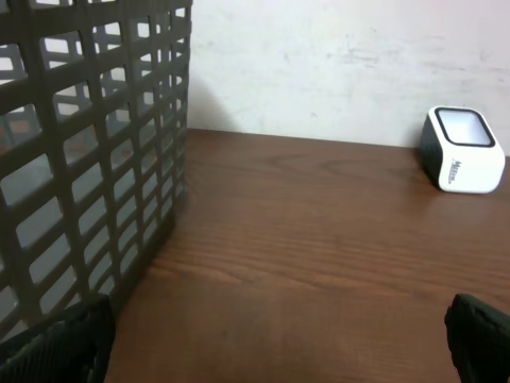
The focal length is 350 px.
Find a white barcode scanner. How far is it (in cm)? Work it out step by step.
Pixel: (460, 149)
Edge pixels: (420, 147), (502, 152)
Size in pixels = sqrt((502 - 420)**2 + (152 - 147)**2) = 82 px
True size ~ 11.4 cm
Depth = focal length * true size / size in pixels = 350 * 11.4 / 82 = 48.7 cm
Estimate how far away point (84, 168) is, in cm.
18.2
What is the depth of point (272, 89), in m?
0.578
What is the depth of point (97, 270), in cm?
22.2
